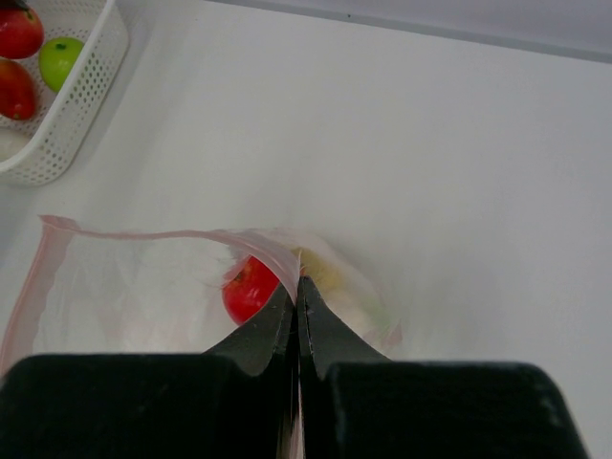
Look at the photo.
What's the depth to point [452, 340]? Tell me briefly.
Looks like 40.3 cm.
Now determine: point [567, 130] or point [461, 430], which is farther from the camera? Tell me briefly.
Point [567, 130] sits farther back.
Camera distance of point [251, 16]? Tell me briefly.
The depth is 59.9 cm.
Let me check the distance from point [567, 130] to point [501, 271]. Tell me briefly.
They're about 21.4 cm apart.
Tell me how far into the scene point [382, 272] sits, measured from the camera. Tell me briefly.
Roughly 43.6 cm from the viewpoint.
